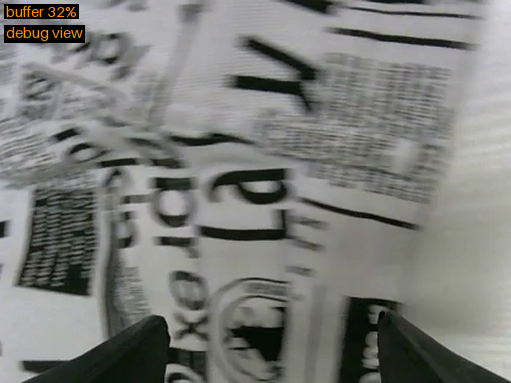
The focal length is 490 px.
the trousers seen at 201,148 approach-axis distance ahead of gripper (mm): 49
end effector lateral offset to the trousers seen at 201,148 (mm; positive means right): -23
